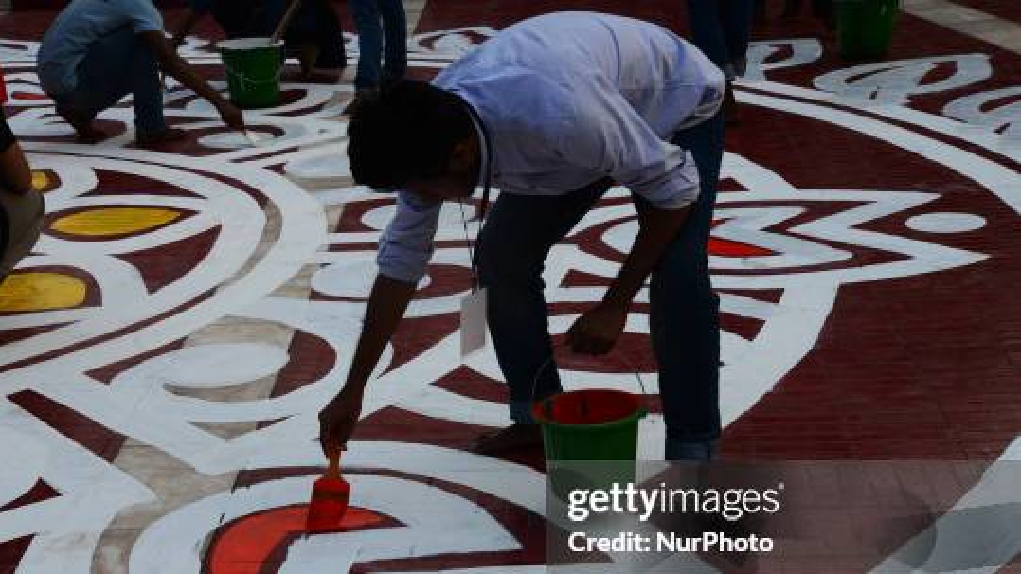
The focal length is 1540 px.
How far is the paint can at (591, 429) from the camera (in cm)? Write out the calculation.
Endpoints: (536, 413), (645, 413)
Real span: about 24.6 cm
Span in the image = 645 - 536 = 109 px
Distance from the camera = focal length * real span / span in the image = 1540 * 24.6 / 109 = 347.6 cm
